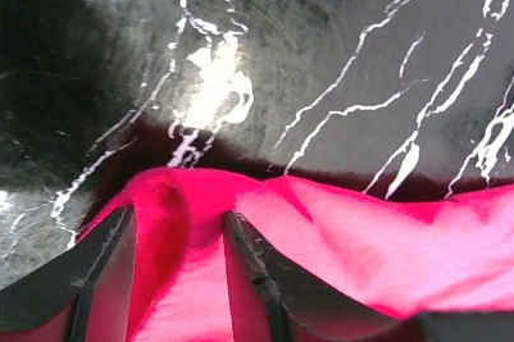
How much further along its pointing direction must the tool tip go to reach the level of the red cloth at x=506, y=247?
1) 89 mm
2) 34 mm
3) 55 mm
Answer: 3
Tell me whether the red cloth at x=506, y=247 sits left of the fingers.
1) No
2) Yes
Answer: 1
